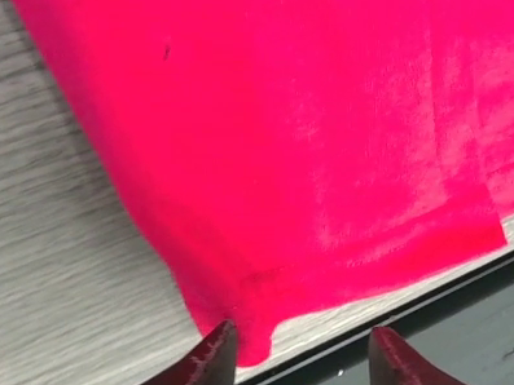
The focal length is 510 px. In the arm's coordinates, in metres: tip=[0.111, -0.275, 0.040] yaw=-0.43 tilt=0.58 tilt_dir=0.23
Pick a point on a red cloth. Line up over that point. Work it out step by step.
Red cloth: at (311, 125)
Where the gripper would land: (279, 301)
Gap right in the picture ≈ 0.014 m
Gap up in the picture ≈ 0.053 m
Picture right, in the arm's axes = (cos(yaw), sin(yaw)) = (cos(-0.43), sin(-0.43)) = (0.909, -0.417)
Picture up, in the arm's axes = (-sin(yaw), cos(yaw)) = (0.417, 0.909)
Move = gap right × picture right + gap up × picture up = 0.014 × (0.909, -0.417) + 0.053 × (0.417, 0.909) = (0.035, 0.042) m
Goal = tip + move = (0.111, -0.275) + (0.035, 0.042) = (0.146, -0.233) m
Length of the move = √(0.035² + 0.042²) = 0.055 m
Lined up before moving (within 0.02 m)? 0.055 ≥ 0.02, so no
